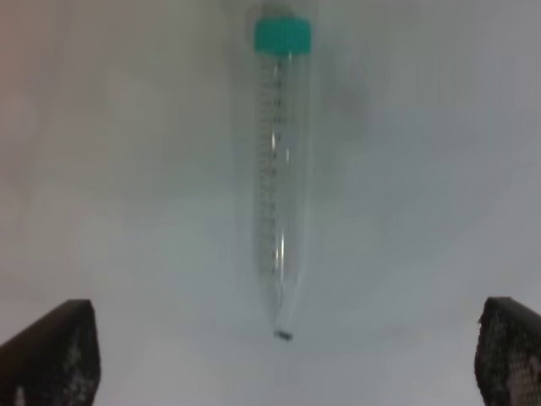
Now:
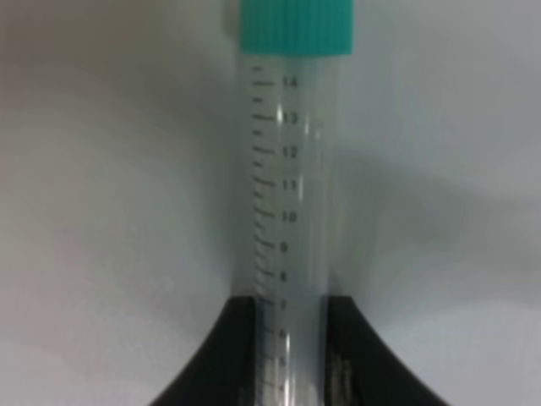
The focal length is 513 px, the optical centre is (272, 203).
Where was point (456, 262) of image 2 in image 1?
[387, 176]
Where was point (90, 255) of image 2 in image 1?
[190, 171]
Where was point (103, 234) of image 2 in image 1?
[197, 160]
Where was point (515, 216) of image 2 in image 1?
[417, 150]
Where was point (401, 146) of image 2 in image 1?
[355, 112]
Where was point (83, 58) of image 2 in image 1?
[192, 66]
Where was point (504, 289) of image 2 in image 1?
[413, 191]
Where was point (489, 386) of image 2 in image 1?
[408, 248]
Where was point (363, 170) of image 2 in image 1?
[336, 125]
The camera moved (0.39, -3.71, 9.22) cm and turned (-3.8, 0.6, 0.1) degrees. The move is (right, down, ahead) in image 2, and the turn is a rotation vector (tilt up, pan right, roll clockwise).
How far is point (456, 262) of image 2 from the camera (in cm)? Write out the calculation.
Same point in image 1: (387, 176)
Lens distortion: small
Corrected for the turn = (387, 176) rotated by (3.8, -0.6, -0.1) degrees = (382, 142)
Shift in y = 142 - 262 = -120 px
Pixels from centre = 142 - 203 = -61 px
Depth = (focal length * move down - pixels from centre * move ahead) / shift = (513 * (-3.71) - (-61) * 9.22) / (-120) = (-1903.23 - (-562.42)) / (-120) = -1340.81 / (-120) = 11.2 cm
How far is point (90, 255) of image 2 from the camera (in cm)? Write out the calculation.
Same point in image 1: (190, 171)
Lens distortion: small
Corrected for the turn = (190, 171) rotated by (3.8, -0.6, -0.1) degrees = (184, 137)
Shift in y = 137 - 255 = -118 px
Pixels from centre = 137 - 203 = -66 px
Depth = (focal length * move down - pixels from centre * move ahead) / shift = (513 * (-3.71) - (-66) * 9.22) / (-118) = (-1903.23 - (-608.52)) / (-118) = -1294.71 / (-118) = 11.0 cm
